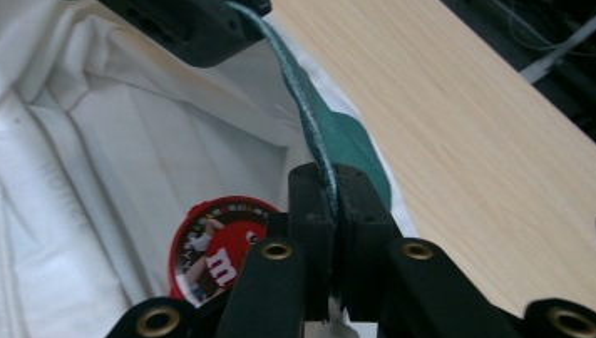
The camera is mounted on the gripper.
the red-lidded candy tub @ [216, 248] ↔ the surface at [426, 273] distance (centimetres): 12.1
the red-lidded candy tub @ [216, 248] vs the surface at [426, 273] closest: surface at [426, 273]
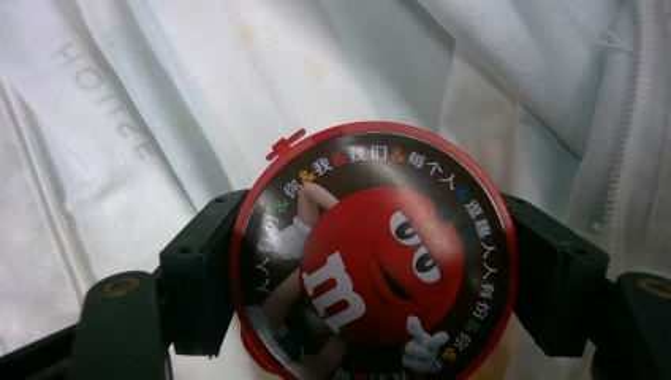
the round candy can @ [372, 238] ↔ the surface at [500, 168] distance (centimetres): 8.2
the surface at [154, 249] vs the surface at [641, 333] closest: surface at [641, 333]
